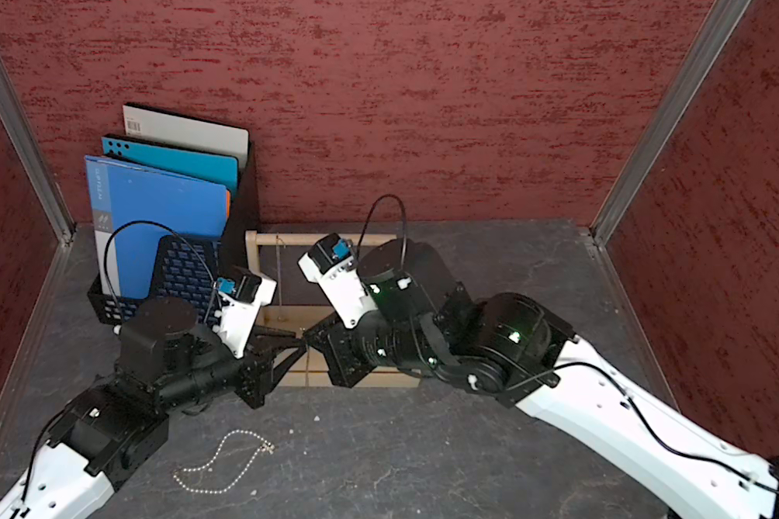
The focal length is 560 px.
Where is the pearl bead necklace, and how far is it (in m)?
(269, 447), 0.913 m
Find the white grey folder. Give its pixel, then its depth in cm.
(143, 124), 101.3 cm
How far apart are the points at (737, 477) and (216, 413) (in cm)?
72.6
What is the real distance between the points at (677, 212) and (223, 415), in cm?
89.7
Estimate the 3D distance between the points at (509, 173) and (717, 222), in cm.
36.9
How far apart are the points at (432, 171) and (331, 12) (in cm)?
40.3
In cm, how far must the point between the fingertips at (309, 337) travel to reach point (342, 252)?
14.8
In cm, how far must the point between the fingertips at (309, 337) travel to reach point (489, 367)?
26.6
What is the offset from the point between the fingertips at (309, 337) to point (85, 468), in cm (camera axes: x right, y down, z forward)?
-19.0, 9.4, -18.5
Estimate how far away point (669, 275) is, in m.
1.055
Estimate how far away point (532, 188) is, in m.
1.197
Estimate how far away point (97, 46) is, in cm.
94.5
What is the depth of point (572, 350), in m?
0.447
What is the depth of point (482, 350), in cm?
43.6
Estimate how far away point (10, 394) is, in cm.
102.6
